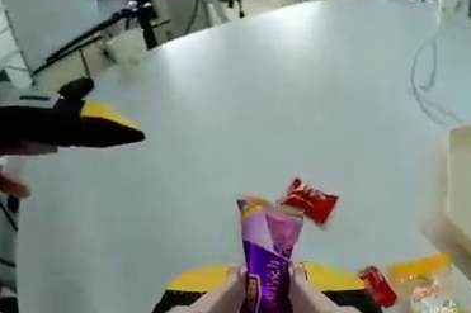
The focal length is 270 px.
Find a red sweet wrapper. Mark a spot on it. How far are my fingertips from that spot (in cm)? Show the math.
Where the fingertips would meet: at (290, 248), depth: about 12.8 cm
Red sweet wrapper: at (315, 203), depth: about 22.3 cm
Ahead = object depth - fingertip depth = 22.3 - 12.8 = 9.5 cm
Right of the fingertips: about 2.9 cm
Down from the fingertips: about -0.1 cm
Straight-line distance = sqrt(ahead^2 + right^2 + down^2) = sqrt(9.5^2 + 2.9^2 + (-0.1)^2) = 9.9 cm
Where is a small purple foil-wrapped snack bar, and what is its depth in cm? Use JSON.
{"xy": [269, 226], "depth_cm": 12.8}
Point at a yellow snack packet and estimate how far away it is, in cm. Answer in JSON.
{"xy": [431, 311], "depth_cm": 12.9}
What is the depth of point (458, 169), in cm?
22.8
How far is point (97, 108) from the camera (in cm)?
15.6
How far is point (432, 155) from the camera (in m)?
0.256
